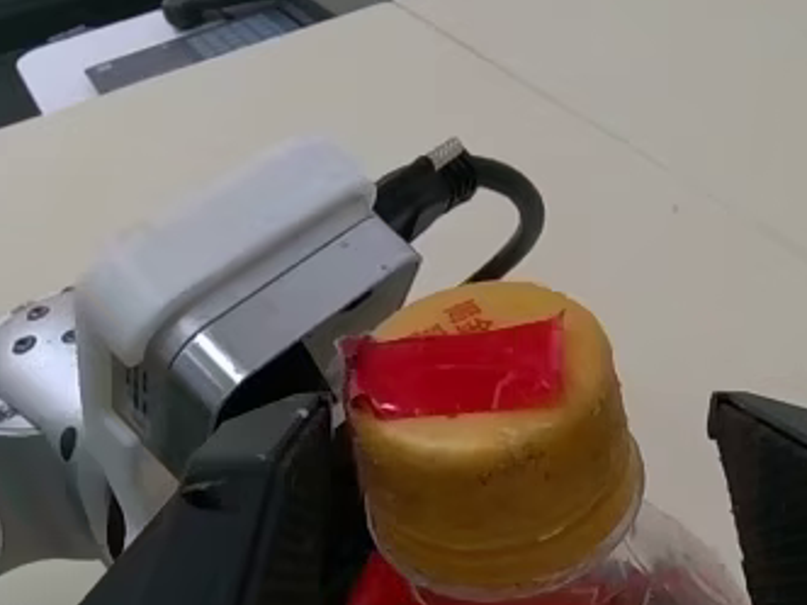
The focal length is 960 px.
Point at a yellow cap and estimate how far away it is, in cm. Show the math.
Position in the image: (492, 501)
Opposite edges: (360, 472), (621, 404)
Size in the image = √((621 - 360)² + (472 - 404)²) = 270 px
Physical size ≈ 2.6 cm
Depth = focal length · physical size / size in the image = 960 · 2.6 / 270 = 9.2 cm
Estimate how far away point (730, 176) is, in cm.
46.7
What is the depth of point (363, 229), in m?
0.139
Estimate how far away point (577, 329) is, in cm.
9.4
